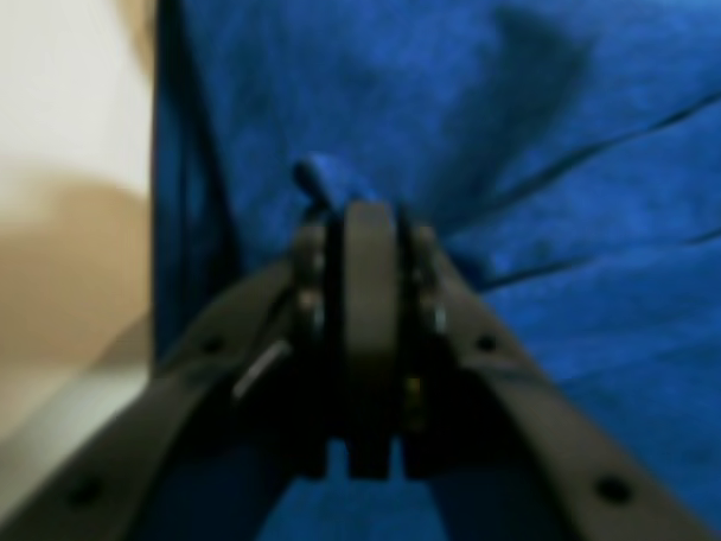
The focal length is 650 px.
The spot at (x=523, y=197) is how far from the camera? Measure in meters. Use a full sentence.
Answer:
Judging by eye, the spot at (x=523, y=197) is 0.160 m from the camera.
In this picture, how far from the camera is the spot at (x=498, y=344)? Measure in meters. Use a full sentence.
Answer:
Measured from the camera, the spot at (x=498, y=344) is 0.086 m away.
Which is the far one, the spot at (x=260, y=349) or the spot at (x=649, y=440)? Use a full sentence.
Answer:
Of the spot at (x=260, y=349) and the spot at (x=649, y=440), the more remote from the camera is the spot at (x=649, y=440).
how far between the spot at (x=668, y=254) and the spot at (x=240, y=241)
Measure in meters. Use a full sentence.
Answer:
Taking depth into account, the spot at (x=668, y=254) and the spot at (x=240, y=241) are 0.108 m apart.
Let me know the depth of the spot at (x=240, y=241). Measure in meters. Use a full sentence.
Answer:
The camera is separated from the spot at (x=240, y=241) by 0.161 m.
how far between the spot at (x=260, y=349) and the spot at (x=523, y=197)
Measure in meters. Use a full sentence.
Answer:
The actual distance between the spot at (x=260, y=349) and the spot at (x=523, y=197) is close to 0.095 m.
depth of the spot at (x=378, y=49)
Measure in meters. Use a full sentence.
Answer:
In this image, the depth of the spot at (x=378, y=49) is roughly 0.166 m.
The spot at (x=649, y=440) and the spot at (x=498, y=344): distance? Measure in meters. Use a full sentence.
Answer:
The segment joining the spot at (x=649, y=440) and the spot at (x=498, y=344) has a length of 0.112 m.
